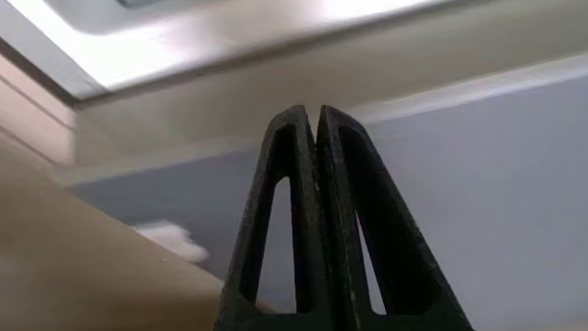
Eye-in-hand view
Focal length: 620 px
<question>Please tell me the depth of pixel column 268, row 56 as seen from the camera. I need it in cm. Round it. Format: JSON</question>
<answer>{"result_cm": 44}</answer>
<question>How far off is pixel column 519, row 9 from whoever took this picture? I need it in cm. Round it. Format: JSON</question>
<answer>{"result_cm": 39}</answer>
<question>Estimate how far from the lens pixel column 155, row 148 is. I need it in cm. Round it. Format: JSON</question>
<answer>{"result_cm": 44}</answer>
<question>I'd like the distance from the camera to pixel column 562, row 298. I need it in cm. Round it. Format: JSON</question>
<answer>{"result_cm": 88}</answer>
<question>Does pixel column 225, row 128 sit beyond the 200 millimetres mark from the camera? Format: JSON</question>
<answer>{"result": true}</answer>
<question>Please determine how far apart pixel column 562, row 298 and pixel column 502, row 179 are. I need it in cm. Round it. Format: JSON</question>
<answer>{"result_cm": 47}</answer>
